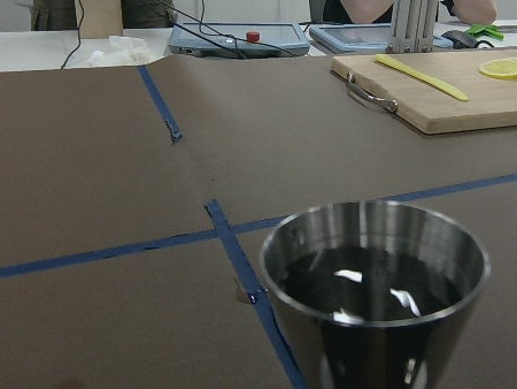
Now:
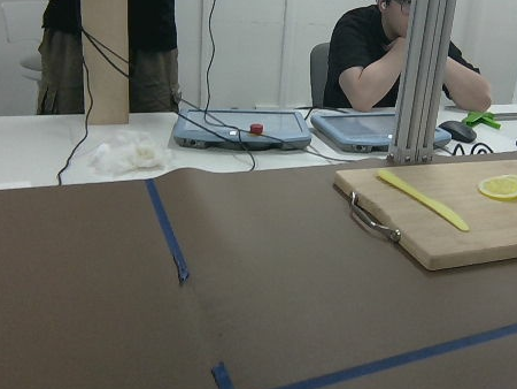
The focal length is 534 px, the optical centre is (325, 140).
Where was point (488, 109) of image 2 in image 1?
[493, 22]
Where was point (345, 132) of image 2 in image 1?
[344, 41]
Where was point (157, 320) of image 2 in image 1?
[150, 170]
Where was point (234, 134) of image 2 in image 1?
[231, 42]
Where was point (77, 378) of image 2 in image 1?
[67, 211]
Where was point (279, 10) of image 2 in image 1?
out of view
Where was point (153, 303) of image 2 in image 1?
[145, 157]
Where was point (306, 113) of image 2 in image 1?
[304, 27]
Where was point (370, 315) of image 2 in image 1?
[366, 167]
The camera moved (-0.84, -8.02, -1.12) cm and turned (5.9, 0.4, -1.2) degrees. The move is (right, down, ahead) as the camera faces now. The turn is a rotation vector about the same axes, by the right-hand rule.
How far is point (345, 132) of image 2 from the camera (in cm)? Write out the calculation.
Same point in image 1: (344, 41)
Lens distortion: small
Corrected for the turn = (344, 41) rotated by (-5.9, -0.4, 1.2) degrees = (342, 97)
Shift in y = 97 - 132 = -35 px
Pixels from centre = 97 - 140 = -43 px
Depth = (focal length · move down - pixels from centre · move ahead) / shift = (534 · (-8.02) - (-43) · (-1.12)) / (-35) = (-4282.68 - 48.16) / (-35) = -4330.84 / (-35) = 123.7 cm
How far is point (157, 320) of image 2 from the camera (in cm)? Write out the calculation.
Same point in image 1: (150, 170)
Lens distortion: small
Corrected for the turn = (150, 170) rotated by (-5.9, -0.4, 1.2) degrees = (143, 222)
Shift in y = 222 - 320 = -98 px
Pixels from centre = 222 - 140 = 82 px
Depth = (focal length · move down - pixels from centre · move ahead) / shift = (534 · (-8.02) - 82 · (-1.12)) / (-98) = (-4282.68 - (-91.84)) / (-98) = -4190.84 / (-98) = 42.8 cm
